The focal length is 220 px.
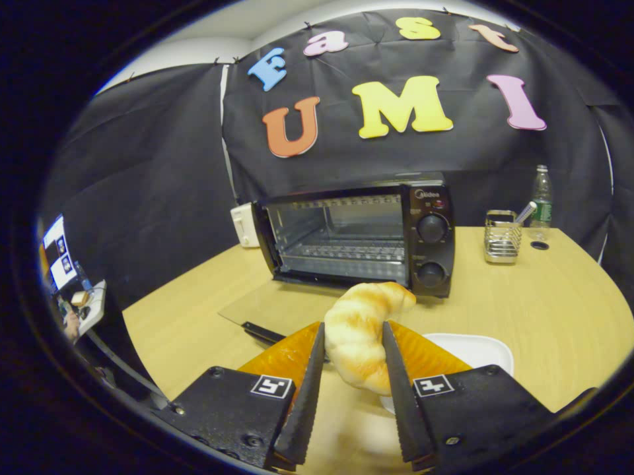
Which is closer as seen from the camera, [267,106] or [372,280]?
[372,280]

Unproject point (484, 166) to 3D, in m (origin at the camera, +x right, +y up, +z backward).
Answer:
(0.551, 0.284, -0.515)

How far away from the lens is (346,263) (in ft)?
1.28

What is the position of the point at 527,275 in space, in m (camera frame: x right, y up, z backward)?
(0.397, -0.083, -0.249)

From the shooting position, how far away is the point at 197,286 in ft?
1.69

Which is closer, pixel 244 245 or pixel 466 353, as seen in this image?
pixel 466 353

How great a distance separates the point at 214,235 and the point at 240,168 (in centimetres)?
42.2

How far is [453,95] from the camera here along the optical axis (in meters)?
0.48

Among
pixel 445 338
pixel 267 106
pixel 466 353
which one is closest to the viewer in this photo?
pixel 466 353

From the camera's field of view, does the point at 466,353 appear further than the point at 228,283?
No

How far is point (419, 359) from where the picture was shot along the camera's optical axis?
8.1cm

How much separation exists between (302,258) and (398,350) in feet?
1.16

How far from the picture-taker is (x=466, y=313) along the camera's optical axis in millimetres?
238

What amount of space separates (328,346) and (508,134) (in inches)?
33.38

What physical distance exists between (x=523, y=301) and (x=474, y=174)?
54.4 cm

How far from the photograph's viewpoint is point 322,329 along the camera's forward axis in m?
0.13

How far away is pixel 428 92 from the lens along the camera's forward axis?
0.53 meters

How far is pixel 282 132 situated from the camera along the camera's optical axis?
0.88 meters

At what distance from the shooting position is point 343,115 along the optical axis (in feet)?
2.38

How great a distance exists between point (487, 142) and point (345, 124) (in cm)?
54.5

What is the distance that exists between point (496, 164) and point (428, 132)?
0.27m

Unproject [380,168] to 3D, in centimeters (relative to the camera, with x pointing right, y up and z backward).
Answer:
(22.5, 29.2, -72.3)

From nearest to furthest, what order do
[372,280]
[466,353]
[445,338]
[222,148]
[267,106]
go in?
1. [466,353]
2. [445,338]
3. [372,280]
4. [267,106]
5. [222,148]
